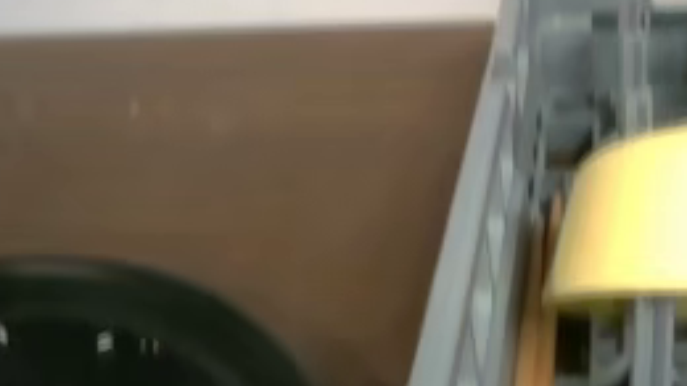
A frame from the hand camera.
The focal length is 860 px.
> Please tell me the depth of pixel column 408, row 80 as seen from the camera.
56.2 cm
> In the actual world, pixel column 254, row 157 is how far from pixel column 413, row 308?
17.0 cm
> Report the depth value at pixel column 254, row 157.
51.2 cm
